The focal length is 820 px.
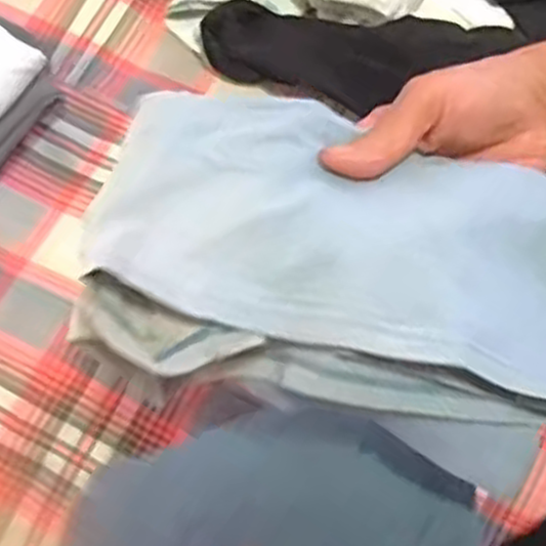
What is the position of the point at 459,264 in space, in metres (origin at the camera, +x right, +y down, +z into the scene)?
(0.079, -0.004, 0.342)

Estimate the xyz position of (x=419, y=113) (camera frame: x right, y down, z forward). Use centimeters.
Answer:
(6.5, -7.1, 35.6)

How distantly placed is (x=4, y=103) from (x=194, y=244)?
257mm

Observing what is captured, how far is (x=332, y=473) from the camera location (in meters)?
0.404

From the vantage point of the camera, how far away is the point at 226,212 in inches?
13.31

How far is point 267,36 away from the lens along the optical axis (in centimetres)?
54.3

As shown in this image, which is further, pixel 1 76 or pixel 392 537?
pixel 1 76

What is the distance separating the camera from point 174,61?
582mm

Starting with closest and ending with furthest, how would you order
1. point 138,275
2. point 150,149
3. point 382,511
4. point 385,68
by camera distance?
point 138,275 → point 150,149 → point 382,511 → point 385,68

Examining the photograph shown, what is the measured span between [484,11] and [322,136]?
245 millimetres

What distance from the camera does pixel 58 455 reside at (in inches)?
19.66

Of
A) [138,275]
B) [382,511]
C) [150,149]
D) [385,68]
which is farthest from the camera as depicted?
[385,68]

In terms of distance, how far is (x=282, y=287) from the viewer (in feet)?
1.073

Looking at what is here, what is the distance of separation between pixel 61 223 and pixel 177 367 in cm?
25.0

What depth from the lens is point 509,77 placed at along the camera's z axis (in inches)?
14.62

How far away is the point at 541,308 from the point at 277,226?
0.122 metres

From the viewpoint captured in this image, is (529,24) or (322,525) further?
(529,24)

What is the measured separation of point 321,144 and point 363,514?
0.173 meters

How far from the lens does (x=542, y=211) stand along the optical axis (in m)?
0.365

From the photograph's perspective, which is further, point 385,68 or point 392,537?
point 385,68

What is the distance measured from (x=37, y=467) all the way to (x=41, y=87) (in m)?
0.237

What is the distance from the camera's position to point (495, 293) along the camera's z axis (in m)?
0.344

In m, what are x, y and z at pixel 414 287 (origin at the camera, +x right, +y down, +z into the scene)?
(0.058, 0.006, 0.331)
